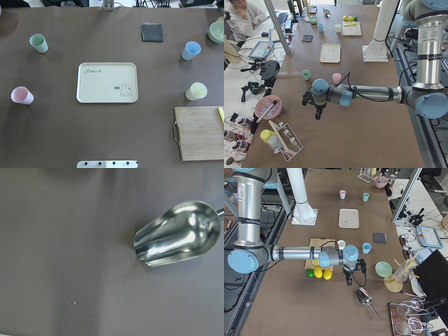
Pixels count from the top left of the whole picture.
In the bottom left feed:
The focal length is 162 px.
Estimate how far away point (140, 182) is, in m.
0.317
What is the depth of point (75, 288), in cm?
31.4
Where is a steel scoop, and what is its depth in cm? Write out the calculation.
Location: (176, 232)
Edges: (169, 209), (193, 257)
Apparent span = sqrt((193 - 169)^2 + (257 - 209)^2) = 54 px
Actual span: about 9.7 cm
Distance from the camera = focal length * actual span / apparent span = 162 * 9.7 / 54 = 29.1 cm
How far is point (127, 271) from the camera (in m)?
0.313
